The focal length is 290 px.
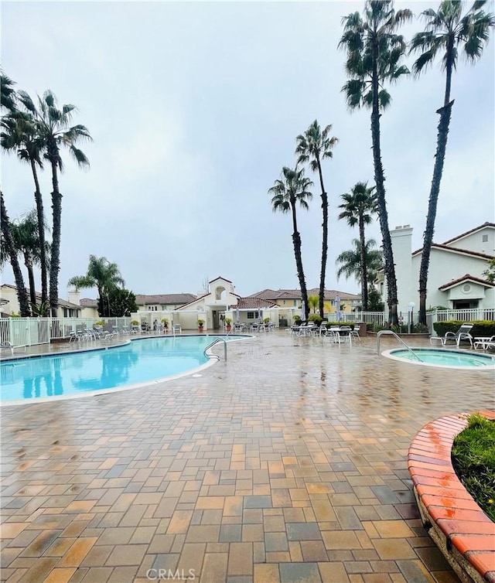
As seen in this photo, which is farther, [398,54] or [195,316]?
[195,316]

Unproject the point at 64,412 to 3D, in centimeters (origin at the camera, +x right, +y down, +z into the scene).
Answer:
(-297, 196, 465)

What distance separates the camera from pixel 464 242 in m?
23.9

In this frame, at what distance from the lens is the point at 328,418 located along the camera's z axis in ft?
13.6

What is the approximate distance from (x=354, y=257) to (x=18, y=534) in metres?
34.0

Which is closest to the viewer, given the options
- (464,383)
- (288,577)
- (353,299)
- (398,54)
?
(288,577)

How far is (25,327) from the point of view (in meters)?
14.7

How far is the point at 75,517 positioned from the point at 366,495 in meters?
2.31

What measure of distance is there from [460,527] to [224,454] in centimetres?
216

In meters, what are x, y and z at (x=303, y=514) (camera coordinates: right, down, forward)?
(0.42, 1.68, 2.16)

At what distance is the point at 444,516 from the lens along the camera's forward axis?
5.44ft

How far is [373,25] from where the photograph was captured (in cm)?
1600

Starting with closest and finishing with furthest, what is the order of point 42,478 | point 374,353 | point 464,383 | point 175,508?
point 175,508 < point 42,478 < point 464,383 < point 374,353

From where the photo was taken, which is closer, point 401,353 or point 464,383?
point 464,383

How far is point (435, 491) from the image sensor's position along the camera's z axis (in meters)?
1.89

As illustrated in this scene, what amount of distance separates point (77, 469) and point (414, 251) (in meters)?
24.1

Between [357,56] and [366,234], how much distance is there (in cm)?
1850

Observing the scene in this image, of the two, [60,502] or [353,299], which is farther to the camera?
[353,299]

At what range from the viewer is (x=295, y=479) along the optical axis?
8.64 ft

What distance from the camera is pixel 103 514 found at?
221 cm

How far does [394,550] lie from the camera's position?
1.80 m

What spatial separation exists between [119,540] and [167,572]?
482mm

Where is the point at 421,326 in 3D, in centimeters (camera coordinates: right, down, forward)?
(994, 201, 1634)
